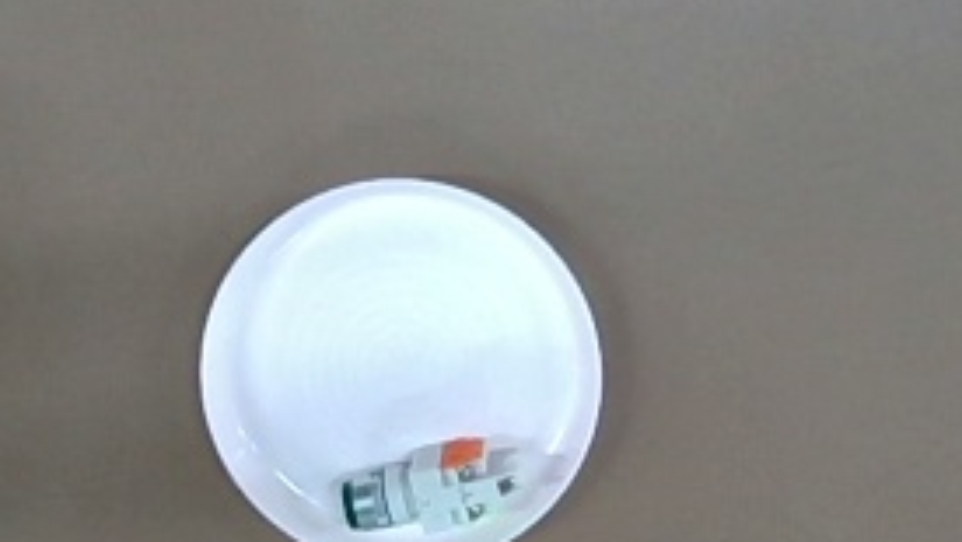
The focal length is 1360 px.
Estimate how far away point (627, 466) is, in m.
0.64
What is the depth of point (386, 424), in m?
0.64
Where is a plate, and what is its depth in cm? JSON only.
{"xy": [400, 316], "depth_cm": 62.9}
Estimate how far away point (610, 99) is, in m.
0.62
